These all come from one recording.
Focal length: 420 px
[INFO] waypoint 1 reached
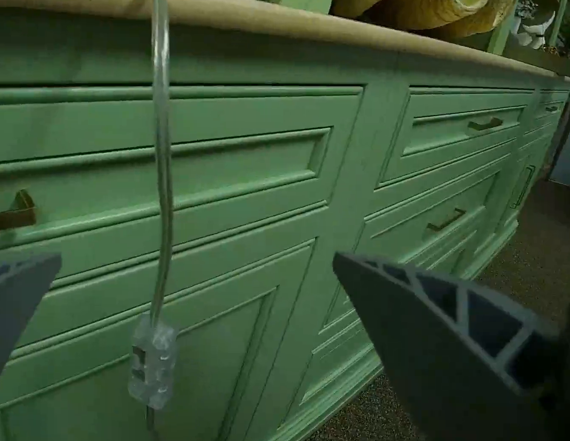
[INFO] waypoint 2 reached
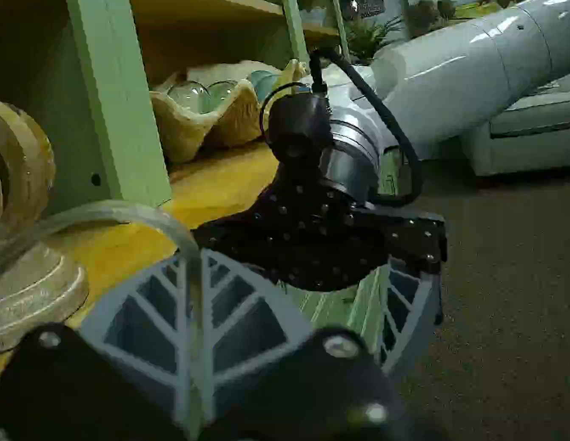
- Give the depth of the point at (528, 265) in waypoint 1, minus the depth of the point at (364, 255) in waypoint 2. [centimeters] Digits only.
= 156.4
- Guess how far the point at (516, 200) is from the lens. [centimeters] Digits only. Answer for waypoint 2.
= 240.4
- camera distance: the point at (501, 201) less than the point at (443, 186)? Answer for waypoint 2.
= yes
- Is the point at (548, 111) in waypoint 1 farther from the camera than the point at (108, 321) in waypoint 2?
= yes
